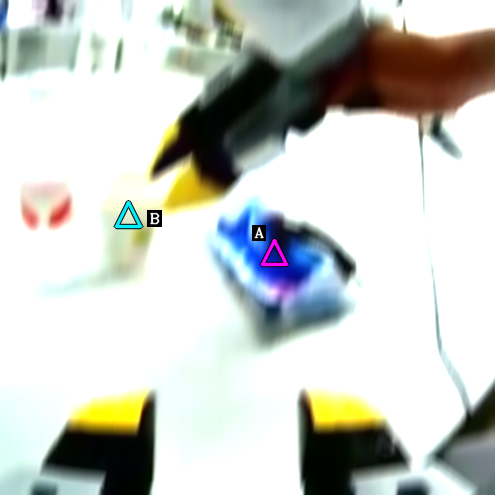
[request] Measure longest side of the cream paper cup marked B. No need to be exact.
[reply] Approximately 10 cm.
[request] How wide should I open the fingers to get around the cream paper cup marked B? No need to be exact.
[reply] 5 cm, roughly.
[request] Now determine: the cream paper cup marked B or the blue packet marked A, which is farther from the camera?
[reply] the blue packet
